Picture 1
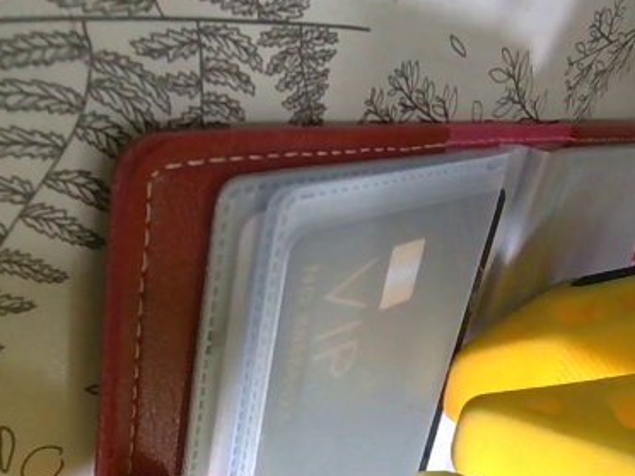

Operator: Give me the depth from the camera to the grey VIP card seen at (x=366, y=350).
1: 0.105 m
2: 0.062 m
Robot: 1: 0.105 m
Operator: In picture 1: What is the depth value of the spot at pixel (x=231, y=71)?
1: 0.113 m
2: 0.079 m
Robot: 2: 0.079 m
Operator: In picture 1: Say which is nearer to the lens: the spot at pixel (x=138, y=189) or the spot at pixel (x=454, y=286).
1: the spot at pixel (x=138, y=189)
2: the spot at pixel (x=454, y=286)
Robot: 1: the spot at pixel (x=138, y=189)
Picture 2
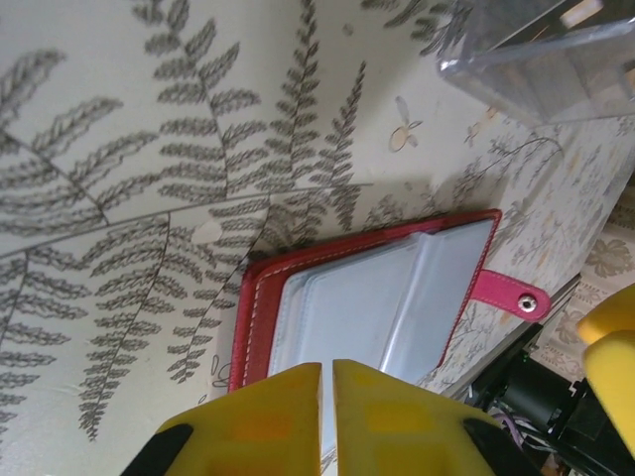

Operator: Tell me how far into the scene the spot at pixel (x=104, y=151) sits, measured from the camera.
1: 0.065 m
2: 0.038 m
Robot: 1: 0.065 m
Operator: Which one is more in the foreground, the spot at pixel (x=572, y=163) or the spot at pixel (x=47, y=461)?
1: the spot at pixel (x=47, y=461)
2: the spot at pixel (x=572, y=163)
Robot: 1: the spot at pixel (x=47, y=461)
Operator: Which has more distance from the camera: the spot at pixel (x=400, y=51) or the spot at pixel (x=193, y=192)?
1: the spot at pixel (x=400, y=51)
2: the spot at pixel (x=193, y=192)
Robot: 1: the spot at pixel (x=400, y=51)
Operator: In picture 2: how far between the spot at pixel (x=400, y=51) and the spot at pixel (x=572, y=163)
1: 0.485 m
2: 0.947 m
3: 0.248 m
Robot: 3: 0.248 m
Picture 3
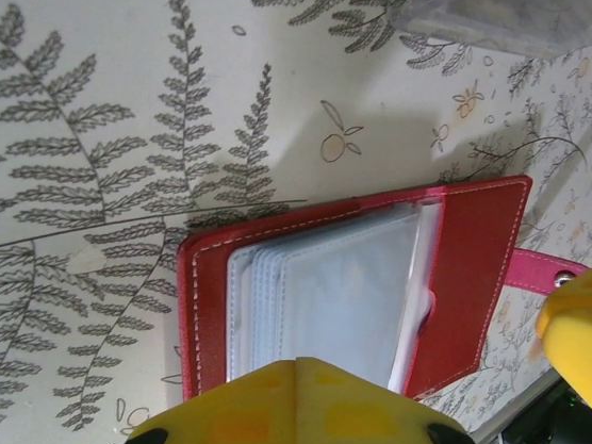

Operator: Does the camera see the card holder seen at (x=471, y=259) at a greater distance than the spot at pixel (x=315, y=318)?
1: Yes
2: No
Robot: 1: Yes
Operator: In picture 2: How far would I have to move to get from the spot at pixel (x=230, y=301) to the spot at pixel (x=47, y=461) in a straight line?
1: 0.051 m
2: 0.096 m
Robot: 1: 0.051 m
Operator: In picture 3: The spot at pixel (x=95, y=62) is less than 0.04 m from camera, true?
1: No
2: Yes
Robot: 1: No
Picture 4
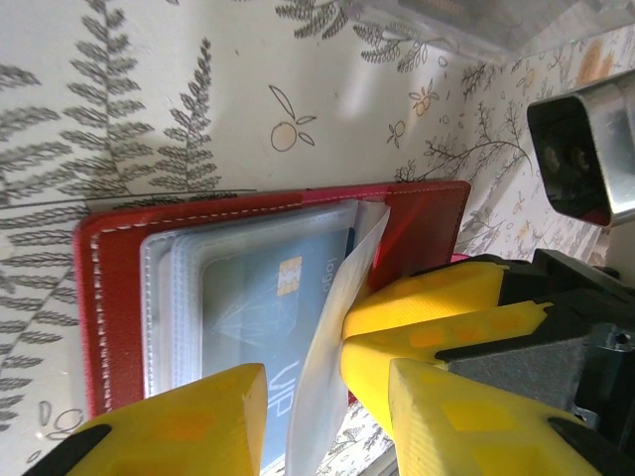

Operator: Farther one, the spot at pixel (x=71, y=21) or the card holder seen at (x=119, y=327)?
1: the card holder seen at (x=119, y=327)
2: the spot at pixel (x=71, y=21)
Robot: 1: the card holder seen at (x=119, y=327)
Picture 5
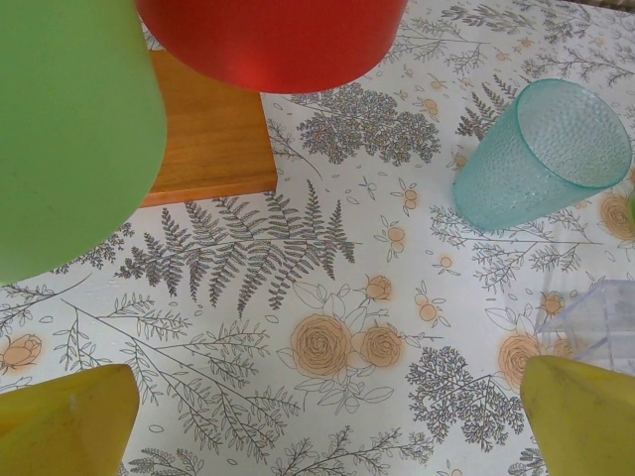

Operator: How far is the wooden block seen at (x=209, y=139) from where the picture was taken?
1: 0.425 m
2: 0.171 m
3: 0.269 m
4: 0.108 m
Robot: 3: 0.269 m
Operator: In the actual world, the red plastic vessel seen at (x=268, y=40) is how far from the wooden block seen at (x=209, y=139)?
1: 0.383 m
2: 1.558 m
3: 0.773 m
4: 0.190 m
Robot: 4: 0.190 m
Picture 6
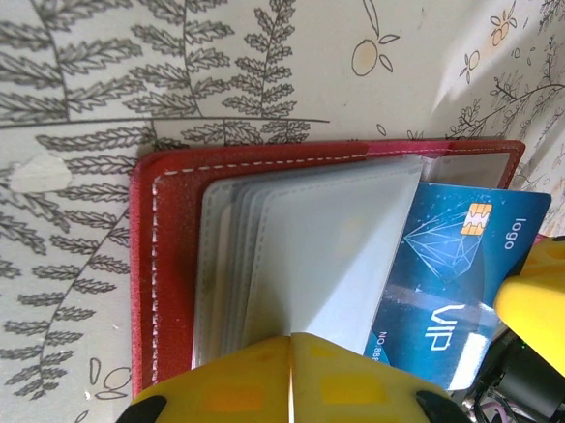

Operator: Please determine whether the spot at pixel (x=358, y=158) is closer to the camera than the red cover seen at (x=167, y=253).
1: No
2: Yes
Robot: 1: No
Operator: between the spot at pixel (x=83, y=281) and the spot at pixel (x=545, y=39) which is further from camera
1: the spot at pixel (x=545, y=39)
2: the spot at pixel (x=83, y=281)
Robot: 1: the spot at pixel (x=545, y=39)
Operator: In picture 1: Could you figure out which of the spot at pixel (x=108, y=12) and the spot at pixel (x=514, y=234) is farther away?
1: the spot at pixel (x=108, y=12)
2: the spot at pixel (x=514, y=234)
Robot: 2: the spot at pixel (x=514, y=234)
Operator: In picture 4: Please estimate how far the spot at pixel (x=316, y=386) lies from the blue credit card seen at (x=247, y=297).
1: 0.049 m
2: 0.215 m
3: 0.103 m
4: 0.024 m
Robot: 1: 0.049 m
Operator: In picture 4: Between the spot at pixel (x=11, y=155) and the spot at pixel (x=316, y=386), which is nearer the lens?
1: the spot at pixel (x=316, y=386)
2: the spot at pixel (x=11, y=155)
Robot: 2: the spot at pixel (x=11, y=155)
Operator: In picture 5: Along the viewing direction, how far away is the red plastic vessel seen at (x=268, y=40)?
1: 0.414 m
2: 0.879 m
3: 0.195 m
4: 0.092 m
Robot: 4: 0.092 m
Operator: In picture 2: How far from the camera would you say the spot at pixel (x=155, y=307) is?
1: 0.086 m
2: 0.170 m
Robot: 1: 0.086 m
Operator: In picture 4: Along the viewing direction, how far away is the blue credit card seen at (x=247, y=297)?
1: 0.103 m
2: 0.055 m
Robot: 1: 0.103 m
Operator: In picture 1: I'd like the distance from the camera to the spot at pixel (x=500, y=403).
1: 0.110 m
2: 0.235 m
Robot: 1: 0.110 m
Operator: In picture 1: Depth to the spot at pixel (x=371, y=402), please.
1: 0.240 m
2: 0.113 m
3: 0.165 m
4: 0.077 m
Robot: 2: 0.113 m
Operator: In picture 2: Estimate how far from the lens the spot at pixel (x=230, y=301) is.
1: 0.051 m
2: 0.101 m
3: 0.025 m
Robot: 2: 0.101 m
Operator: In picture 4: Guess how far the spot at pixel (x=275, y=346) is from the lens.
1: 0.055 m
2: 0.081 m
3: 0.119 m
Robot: 3: 0.119 m
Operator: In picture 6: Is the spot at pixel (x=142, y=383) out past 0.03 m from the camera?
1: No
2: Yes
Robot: 2: Yes
